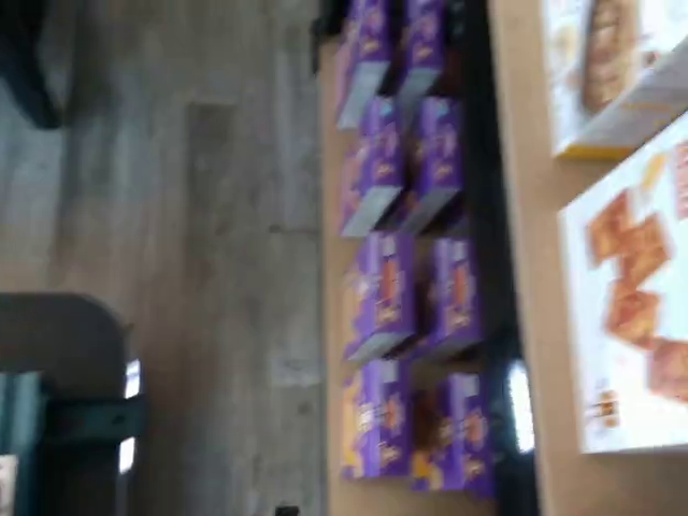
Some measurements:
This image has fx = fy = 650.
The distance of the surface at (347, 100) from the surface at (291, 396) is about 48.2 cm.
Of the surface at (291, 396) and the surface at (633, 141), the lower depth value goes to the surface at (633, 141).
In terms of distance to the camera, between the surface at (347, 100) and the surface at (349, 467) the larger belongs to the surface at (347, 100).
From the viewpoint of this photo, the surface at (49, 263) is 102.9 cm away.
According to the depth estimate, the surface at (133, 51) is 118.3 cm from the camera.
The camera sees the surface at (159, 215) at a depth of 109.1 cm.
